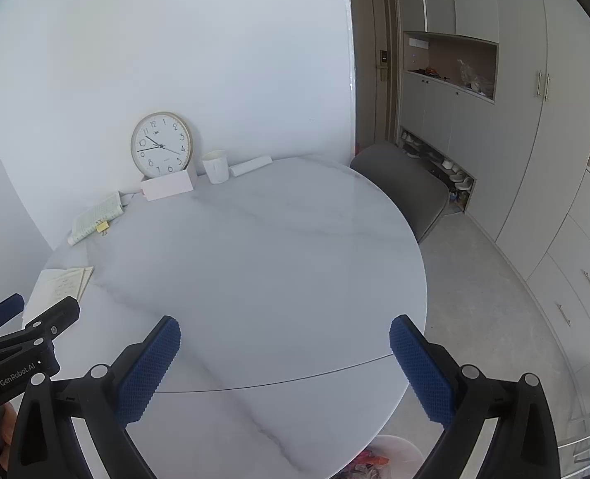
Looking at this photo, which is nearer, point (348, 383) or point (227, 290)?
point (348, 383)

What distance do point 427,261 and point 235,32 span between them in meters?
1.58

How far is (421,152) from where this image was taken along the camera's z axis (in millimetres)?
2206

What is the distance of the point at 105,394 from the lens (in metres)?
0.05

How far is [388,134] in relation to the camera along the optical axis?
2.66m

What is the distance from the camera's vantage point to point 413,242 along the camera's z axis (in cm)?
57.6

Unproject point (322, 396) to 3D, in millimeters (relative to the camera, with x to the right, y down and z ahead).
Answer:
(46, 245, 344)

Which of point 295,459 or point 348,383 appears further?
point 348,383

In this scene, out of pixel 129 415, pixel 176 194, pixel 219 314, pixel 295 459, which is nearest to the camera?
pixel 129 415

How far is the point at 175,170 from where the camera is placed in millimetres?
823

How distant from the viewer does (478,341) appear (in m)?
1.03

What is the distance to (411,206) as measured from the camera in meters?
0.66

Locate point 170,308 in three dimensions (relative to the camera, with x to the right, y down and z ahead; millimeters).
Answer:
(-265, 146, 483)

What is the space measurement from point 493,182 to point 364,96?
64.58 inches

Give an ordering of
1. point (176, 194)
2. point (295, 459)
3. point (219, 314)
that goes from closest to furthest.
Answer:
point (295, 459) < point (219, 314) < point (176, 194)

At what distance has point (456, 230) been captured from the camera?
65.46 inches

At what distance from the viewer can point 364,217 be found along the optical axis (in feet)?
2.15

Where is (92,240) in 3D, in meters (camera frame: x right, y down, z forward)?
(-0.702, -0.002, 0.683)

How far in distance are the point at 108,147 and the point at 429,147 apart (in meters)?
2.52

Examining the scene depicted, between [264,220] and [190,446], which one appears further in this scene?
[264,220]

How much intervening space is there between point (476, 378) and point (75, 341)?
0.71 metres

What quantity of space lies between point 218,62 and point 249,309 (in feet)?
2.51

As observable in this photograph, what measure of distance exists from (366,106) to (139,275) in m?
2.73
